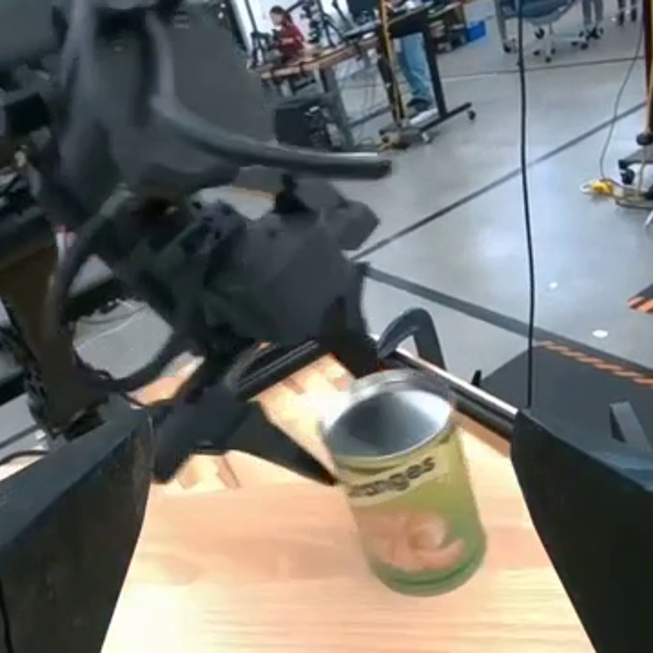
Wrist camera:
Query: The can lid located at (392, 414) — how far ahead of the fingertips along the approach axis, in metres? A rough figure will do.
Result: About 0.17 metres.
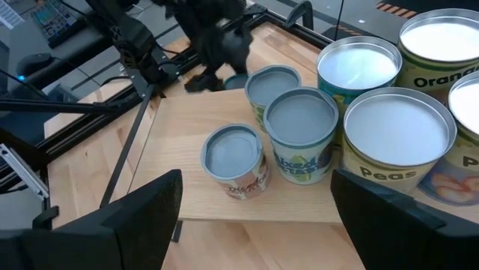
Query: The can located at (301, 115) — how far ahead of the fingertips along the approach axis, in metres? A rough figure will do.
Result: About 0.12 metres.
